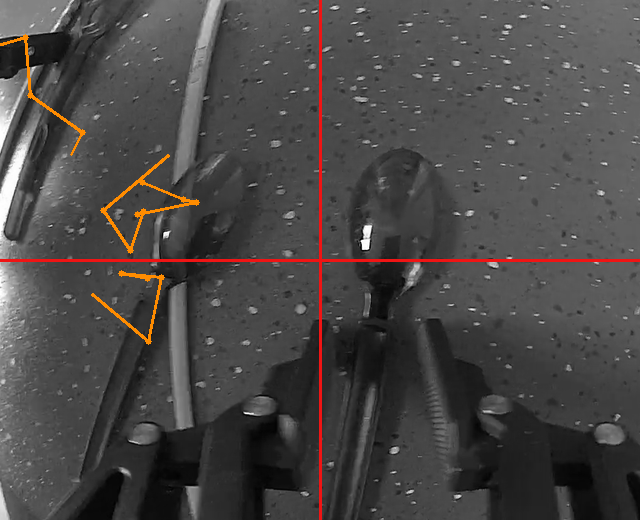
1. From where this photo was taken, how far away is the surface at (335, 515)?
approximately 11.9cm
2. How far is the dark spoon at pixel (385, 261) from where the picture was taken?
approximately 12.4cm
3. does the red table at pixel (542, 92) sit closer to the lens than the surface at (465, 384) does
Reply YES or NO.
NO
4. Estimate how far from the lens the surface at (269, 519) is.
approximately 12.6cm
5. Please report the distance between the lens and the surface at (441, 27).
approximately 14.1cm
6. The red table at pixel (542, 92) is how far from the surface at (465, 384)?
approximately 12.4cm
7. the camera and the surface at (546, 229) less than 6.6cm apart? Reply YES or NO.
NO
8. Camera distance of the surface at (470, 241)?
approximately 12.8cm
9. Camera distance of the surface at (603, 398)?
approximately 11.2cm
